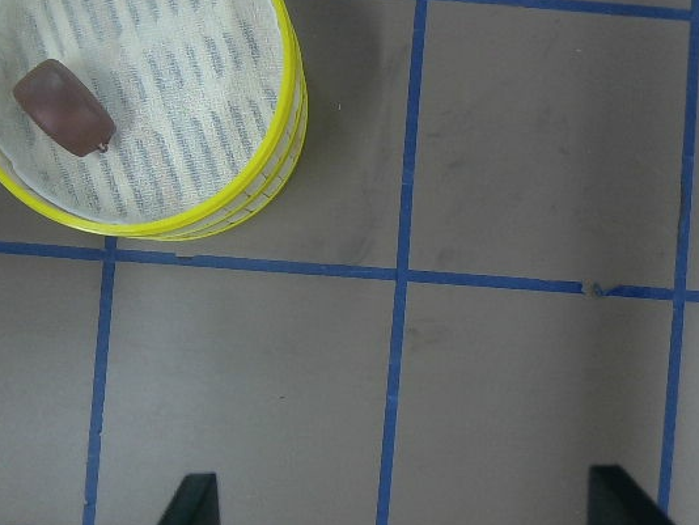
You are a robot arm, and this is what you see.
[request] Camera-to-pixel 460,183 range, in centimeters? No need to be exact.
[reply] 51 centimeters.
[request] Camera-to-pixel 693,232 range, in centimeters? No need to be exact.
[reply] 51 centimeters.
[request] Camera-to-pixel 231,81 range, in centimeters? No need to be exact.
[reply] 42 centimeters.
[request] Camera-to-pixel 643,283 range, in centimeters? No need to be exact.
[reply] 51 centimeters.
